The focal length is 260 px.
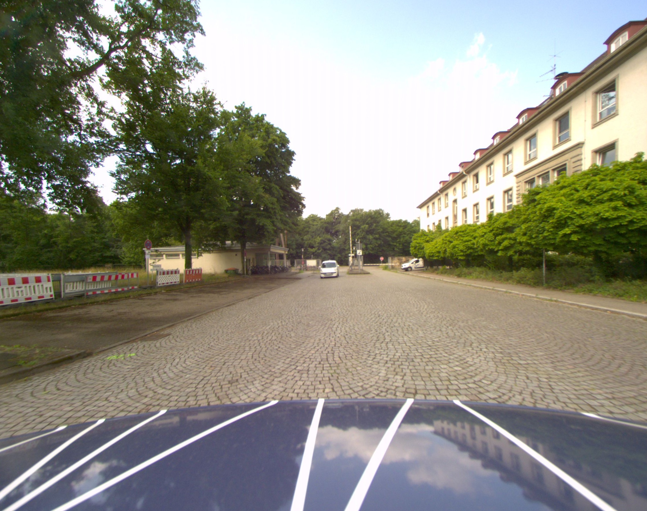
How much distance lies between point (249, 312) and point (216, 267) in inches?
1093

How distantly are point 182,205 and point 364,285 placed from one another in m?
12.9

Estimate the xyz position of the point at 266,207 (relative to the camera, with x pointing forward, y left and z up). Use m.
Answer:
(31.29, 6.74, 5.55)

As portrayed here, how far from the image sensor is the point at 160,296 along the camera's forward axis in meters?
13.9

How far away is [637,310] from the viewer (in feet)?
25.9

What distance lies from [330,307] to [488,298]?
6979 mm

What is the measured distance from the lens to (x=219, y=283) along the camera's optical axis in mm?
21021

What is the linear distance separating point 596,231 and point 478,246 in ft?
27.9

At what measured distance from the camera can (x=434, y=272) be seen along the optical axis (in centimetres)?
2917

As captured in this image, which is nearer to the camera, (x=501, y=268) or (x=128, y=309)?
(x=128, y=309)

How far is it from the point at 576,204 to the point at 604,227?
128 cm

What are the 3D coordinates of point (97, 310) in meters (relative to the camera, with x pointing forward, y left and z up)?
(9.98, 8.71, -2.11)

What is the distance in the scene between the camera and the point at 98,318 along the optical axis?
8406 mm

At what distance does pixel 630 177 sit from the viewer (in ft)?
31.7

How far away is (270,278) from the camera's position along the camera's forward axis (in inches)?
1097

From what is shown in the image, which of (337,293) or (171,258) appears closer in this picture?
(337,293)

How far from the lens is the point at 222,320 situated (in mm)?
8208

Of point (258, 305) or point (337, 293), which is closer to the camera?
point (258, 305)

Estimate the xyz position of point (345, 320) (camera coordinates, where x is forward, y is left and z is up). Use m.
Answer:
(7.73, -0.66, -1.94)

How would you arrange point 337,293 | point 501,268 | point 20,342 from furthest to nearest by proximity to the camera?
1. point 501,268
2. point 337,293
3. point 20,342

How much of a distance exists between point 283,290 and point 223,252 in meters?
20.5

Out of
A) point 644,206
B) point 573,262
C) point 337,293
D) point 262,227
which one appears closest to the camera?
point 644,206

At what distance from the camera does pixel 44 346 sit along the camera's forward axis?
5.71 metres
